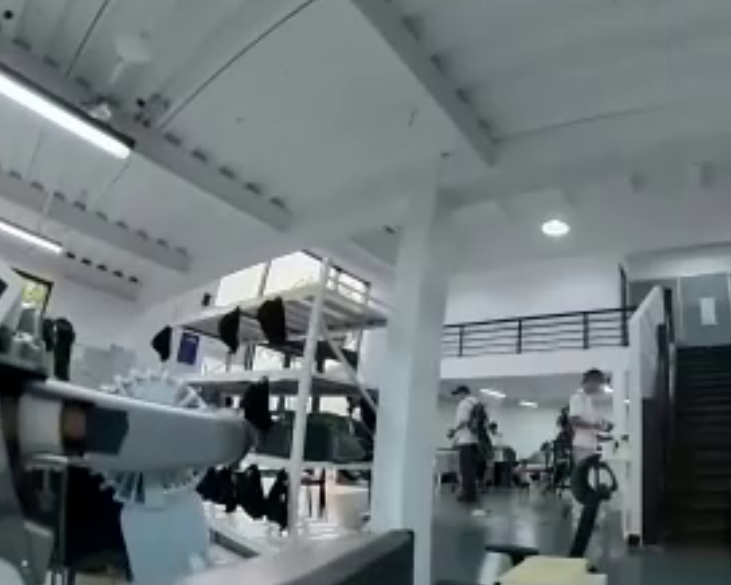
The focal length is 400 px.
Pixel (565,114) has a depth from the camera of 2.0m.
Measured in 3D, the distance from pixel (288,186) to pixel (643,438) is 3.5m.
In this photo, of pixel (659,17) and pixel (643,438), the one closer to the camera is pixel (659,17).
